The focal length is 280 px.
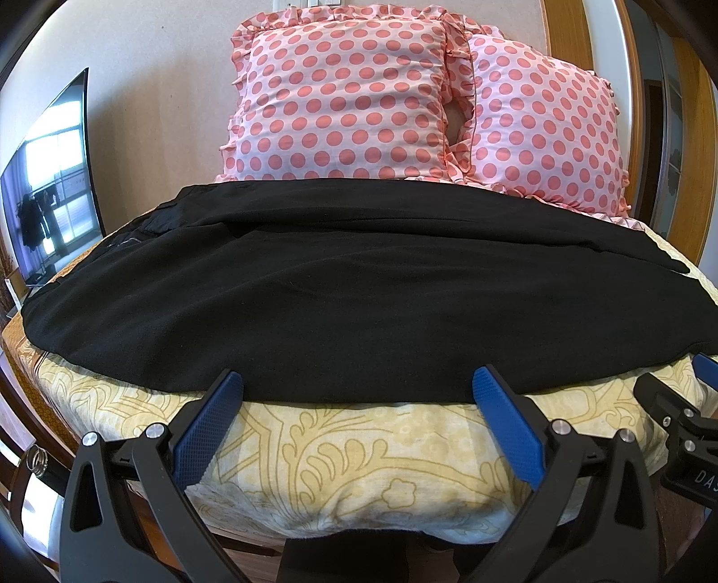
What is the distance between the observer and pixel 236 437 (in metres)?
0.09

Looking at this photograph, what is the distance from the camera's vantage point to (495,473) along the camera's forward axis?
77mm

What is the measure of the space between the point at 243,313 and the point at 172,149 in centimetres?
75.2

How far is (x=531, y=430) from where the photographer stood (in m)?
0.06

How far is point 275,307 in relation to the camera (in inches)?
6.01

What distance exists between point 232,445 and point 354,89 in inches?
21.26

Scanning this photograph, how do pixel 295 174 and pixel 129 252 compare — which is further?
pixel 295 174

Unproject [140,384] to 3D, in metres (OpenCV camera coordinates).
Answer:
(-0.113, 0.048, 0.104)

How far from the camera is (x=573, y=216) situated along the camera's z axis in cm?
31.8

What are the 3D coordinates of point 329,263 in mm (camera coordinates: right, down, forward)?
(-19, -19, 183)

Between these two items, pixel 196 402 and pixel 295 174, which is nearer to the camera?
pixel 196 402

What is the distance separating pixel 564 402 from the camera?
0.10 metres

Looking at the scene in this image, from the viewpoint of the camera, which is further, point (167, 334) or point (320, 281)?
point (320, 281)

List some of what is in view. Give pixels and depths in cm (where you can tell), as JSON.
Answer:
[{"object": "dark TV screen", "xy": [50, 180]}, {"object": "yellow patterned sheet", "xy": [359, 462], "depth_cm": 8.6}]

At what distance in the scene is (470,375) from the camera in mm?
115

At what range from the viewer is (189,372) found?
0.11 meters

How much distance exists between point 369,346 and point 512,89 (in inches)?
21.74
